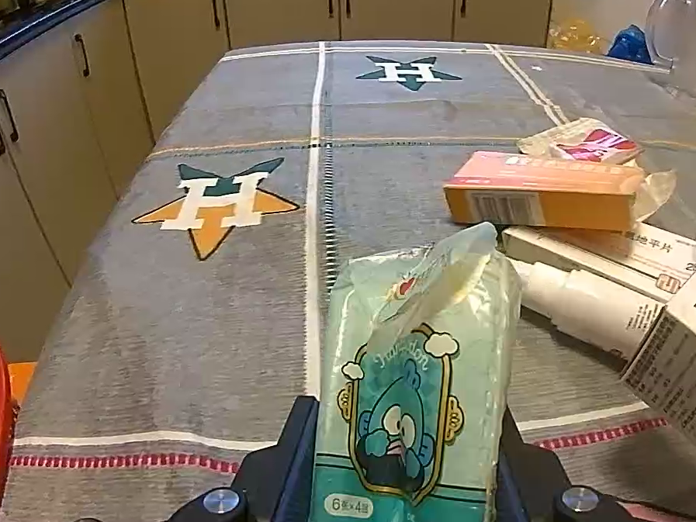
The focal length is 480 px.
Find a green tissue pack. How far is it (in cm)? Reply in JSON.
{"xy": [417, 398], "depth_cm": 9.8}
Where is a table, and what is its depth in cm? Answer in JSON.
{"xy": [219, 328], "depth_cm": 20.4}
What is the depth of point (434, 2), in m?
1.325
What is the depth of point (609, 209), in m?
0.213
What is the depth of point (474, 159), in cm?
27.4
